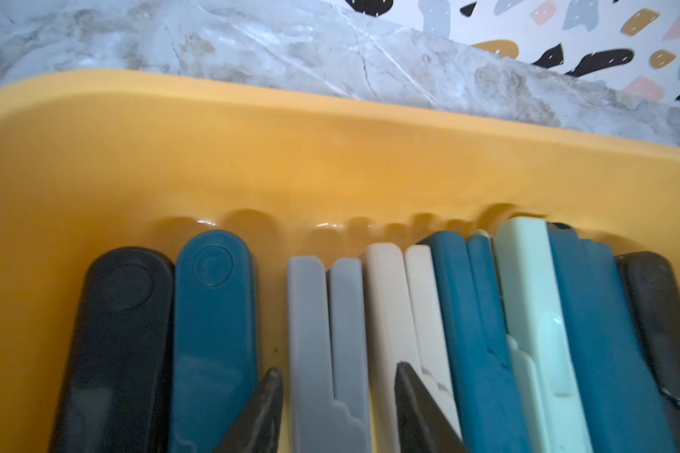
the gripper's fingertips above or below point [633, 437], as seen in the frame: above
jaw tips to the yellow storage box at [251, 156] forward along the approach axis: 3.6 centimetres
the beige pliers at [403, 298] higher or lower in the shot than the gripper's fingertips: higher
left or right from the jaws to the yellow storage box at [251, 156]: left
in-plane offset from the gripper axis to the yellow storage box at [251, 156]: 3.1 centimetres to the left and 7.0 centimetres up
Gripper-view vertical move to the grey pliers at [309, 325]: up
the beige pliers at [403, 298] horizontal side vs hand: right
